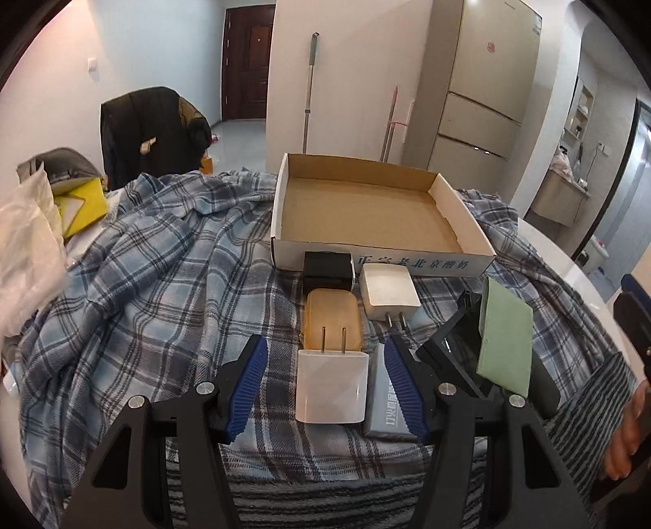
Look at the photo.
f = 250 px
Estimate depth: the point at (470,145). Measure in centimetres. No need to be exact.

104 centimetres.

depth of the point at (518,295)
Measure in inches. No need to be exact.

9 inches.

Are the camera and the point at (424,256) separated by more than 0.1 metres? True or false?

True.

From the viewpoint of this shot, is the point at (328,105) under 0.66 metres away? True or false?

False.

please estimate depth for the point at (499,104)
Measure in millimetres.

830 millimetres.

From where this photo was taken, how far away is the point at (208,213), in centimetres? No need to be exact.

28 centimetres.

